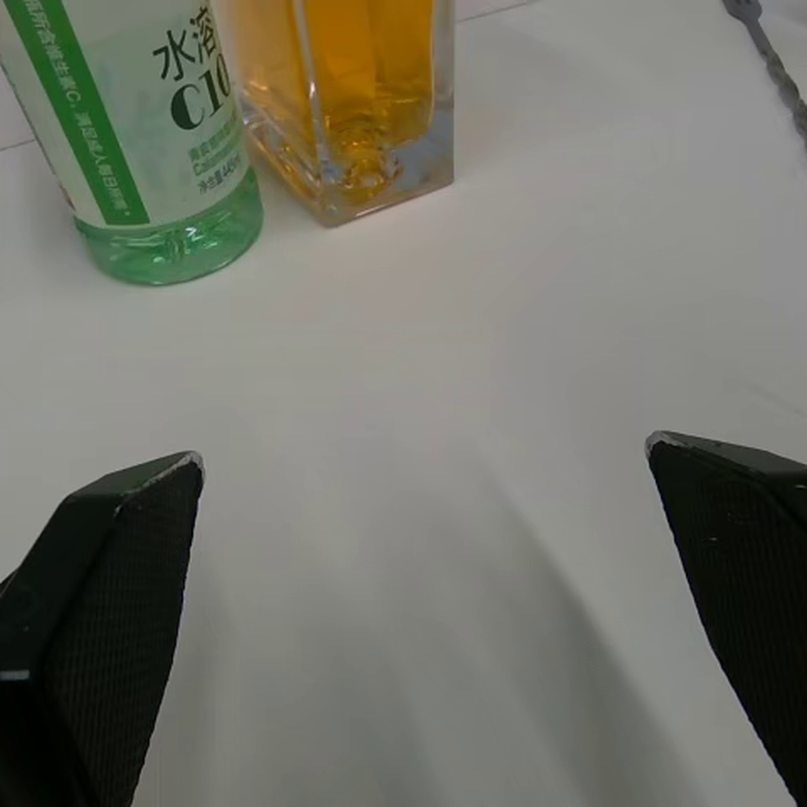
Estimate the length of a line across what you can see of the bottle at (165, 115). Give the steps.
True size ≈ 5.6 cm
Edges: (44, 151), (232, 96)
Size in the image = sqrt((232 - 44)^2 + (151 - 96)^2) = 196 px
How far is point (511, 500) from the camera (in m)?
0.148
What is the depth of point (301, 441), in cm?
16.4
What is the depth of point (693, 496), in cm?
9.0
